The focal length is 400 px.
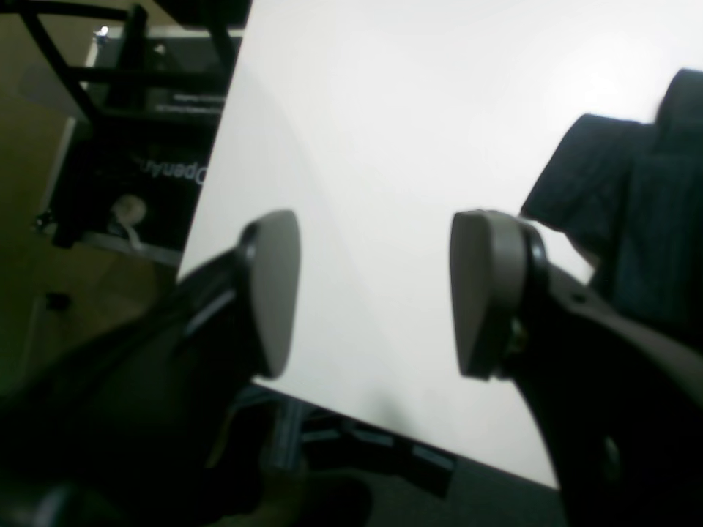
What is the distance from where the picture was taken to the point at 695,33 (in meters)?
0.172

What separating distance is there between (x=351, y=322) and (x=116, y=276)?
1.434 metres

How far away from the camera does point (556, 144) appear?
18.9 centimetres

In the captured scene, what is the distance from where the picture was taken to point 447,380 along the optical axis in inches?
7.51

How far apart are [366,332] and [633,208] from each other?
135 mm

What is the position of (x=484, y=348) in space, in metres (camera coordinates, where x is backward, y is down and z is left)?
(-0.086, 0.019, -0.029)

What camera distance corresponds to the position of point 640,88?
17.7 centimetres

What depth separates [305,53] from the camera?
26.5 centimetres

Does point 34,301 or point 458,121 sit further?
point 34,301

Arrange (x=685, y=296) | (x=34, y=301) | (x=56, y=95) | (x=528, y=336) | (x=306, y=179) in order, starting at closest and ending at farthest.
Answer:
(x=528, y=336) → (x=685, y=296) → (x=306, y=179) → (x=56, y=95) → (x=34, y=301)

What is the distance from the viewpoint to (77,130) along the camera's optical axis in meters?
1.101

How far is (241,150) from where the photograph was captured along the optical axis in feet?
0.895

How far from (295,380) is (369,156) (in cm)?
13.4

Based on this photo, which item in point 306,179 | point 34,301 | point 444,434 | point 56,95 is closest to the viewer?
point 444,434

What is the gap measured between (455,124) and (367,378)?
5.66 inches

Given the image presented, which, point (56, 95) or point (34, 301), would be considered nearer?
point (56, 95)

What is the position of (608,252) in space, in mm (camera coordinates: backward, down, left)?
(-166, -5, -113)

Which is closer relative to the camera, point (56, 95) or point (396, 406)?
point (396, 406)

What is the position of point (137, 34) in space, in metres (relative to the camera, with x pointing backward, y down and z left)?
(-1.046, -0.577, 0.537)

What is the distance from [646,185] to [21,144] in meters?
2.301

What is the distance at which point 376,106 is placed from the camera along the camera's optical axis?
9.27 inches

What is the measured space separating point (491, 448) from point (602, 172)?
13.4cm

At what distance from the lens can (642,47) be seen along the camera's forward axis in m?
0.180
